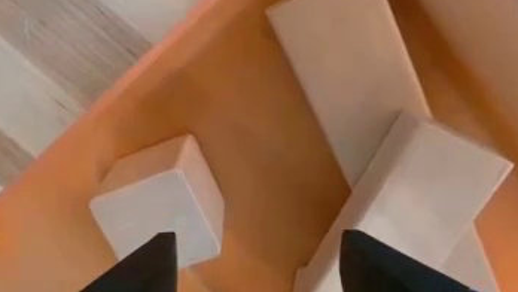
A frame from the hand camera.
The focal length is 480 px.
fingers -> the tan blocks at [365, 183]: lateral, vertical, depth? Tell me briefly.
Approximately 3.1 cm right, 0.2 cm up and 3.3 cm forward.
